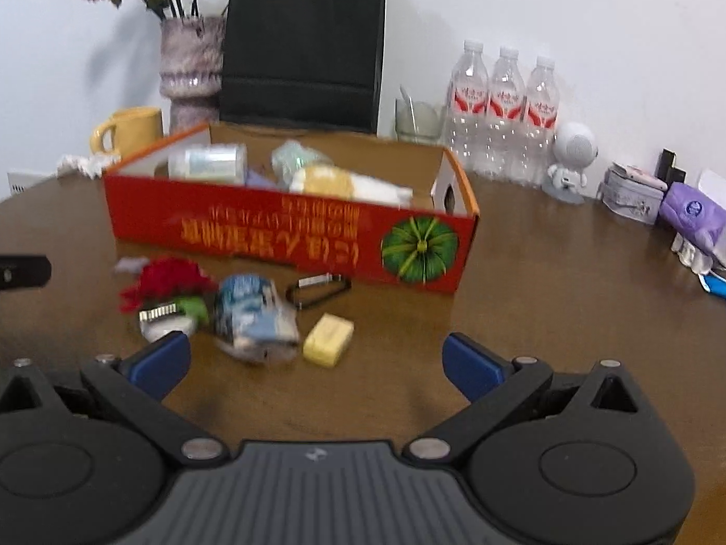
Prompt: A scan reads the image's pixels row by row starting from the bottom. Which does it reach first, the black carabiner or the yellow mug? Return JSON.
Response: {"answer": "the black carabiner"}

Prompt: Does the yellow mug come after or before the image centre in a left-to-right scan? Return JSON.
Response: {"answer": "before"}

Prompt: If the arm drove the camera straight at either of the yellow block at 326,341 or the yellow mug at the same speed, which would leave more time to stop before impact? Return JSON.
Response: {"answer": "the yellow mug"}

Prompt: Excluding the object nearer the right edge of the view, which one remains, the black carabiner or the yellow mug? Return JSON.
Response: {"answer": "the yellow mug"}

